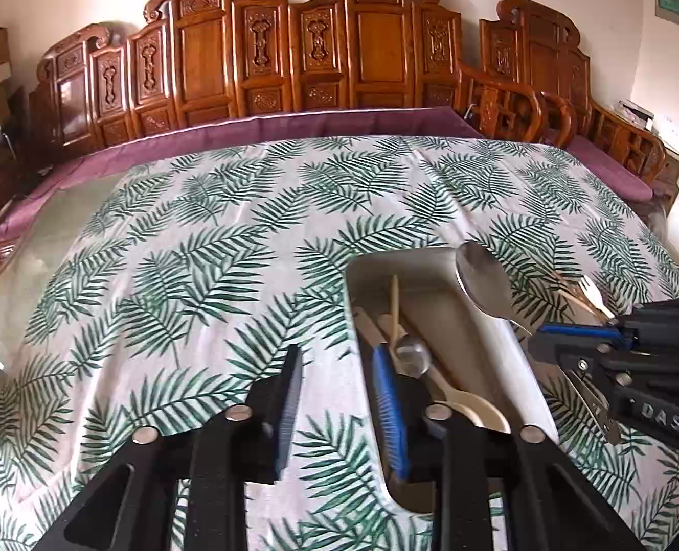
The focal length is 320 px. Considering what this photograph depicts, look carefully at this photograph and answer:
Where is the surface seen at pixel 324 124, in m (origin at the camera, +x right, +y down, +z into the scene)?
(-0.048, -0.503, 0.961)

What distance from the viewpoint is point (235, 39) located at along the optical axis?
0.91m

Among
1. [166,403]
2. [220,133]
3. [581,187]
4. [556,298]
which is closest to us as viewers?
[166,403]

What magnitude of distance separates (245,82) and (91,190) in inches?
30.58

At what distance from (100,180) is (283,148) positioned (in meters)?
0.44

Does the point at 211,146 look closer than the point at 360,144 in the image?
No

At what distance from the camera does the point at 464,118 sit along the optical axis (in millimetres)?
1034

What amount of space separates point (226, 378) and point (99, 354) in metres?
0.15

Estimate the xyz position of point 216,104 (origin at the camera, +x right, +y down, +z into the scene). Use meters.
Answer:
(-0.490, -0.680, 1.048)

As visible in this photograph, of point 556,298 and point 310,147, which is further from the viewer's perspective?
point 310,147

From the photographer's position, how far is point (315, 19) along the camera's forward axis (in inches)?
35.70

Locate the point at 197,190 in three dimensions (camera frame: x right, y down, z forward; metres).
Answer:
(-0.233, -0.140, 0.465)

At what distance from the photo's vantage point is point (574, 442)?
187 mm

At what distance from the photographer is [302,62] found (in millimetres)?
997

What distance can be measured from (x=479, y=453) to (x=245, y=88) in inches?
51.11

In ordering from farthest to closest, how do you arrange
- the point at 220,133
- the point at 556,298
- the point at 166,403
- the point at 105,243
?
1. the point at 220,133
2. the point at 105,243
3. the point at 556,298
4. the point at 166,403

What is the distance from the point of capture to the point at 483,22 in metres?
0.91

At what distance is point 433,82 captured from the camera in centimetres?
106.8

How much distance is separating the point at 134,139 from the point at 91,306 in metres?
1.15

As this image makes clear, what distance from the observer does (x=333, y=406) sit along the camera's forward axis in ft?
0.76

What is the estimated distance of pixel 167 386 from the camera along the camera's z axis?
0.23 meters

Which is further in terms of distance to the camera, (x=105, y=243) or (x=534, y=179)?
(x=534, y=179)

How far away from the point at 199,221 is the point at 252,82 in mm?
923
